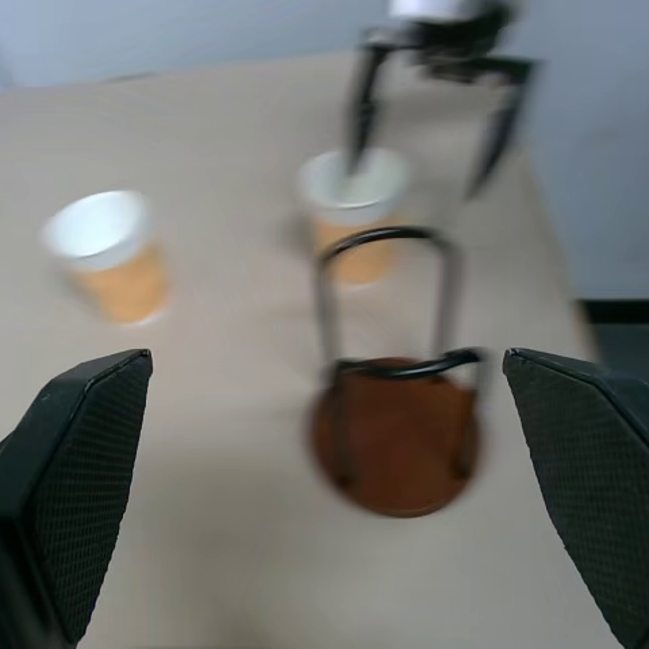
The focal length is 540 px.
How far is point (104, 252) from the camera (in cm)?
35.7
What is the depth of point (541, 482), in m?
0.090
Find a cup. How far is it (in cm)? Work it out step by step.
Pixel: (115, 273)
Edge pixels: (77, 201), (162, 305)
Span in pixels = √((162 − 77)² + (305 − 201)²) = 134 px
Real span ≈ 9.8 cm
Distance = focal length × real span ÷ span in pixels = 540 × 9.8 ÷ 134 = 39.5 cm
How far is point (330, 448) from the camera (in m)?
0.317
